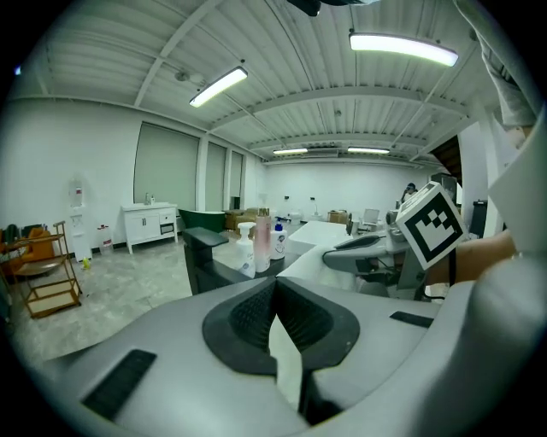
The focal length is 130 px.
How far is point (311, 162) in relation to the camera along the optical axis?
4.945m

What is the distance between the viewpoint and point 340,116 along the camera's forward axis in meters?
2.270

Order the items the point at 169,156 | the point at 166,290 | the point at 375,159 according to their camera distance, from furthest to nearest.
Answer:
the point at 375,159 > the point at 169,156 > the point at 166,290

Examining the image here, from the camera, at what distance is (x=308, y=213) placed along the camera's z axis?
523.1cm

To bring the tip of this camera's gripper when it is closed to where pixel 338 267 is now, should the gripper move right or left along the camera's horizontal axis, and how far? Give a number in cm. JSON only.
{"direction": "right", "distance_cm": 8.9}

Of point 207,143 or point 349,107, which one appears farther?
point 207,143

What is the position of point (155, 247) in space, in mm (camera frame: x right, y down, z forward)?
(-2235, 636, 1920)

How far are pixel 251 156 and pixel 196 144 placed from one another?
235.0cm

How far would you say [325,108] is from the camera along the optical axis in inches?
83.10

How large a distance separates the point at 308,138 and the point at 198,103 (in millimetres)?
2950

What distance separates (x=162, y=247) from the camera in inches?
78.98

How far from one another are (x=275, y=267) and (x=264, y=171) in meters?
5.896

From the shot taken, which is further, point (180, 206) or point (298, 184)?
point (298, 184)

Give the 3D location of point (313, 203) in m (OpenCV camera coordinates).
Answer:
(1.588, -0.447, 5.100)

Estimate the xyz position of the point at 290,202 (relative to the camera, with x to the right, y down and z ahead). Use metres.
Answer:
(0.705, -0.517, 5.567)

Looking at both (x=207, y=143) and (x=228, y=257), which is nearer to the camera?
(x=228, y=257)

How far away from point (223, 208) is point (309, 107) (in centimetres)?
372.6

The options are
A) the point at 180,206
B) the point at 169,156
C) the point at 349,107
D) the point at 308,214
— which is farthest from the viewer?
the point at 308,214

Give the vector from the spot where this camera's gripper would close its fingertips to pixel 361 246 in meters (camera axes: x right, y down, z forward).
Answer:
(0.130, -0.003, 0.071)

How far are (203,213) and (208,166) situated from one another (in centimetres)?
166.5

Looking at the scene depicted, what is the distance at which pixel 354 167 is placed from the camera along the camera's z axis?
421.0 centimetres

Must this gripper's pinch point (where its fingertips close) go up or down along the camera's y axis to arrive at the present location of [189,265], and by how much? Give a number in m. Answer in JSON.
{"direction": "down", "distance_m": 0.044}

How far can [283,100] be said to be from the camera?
1913 millimetres

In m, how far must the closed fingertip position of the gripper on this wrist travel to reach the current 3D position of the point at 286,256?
0.452

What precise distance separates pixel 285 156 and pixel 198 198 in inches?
149.35

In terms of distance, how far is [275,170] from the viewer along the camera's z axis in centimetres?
571.0

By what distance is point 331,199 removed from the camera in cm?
475.3
